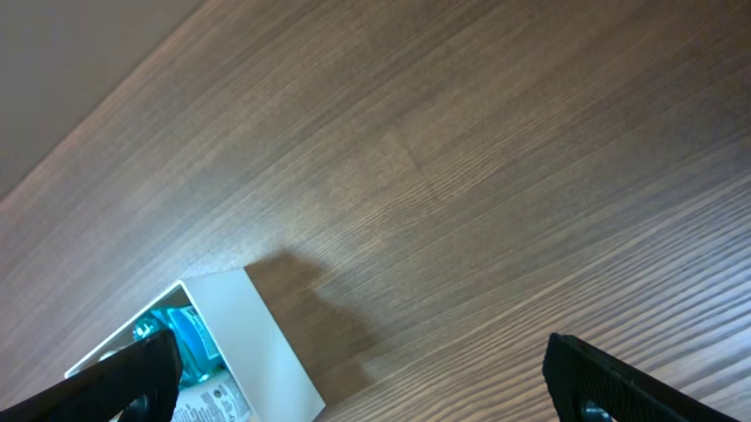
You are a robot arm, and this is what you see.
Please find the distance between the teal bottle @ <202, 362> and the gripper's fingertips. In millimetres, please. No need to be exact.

312 millimeters.

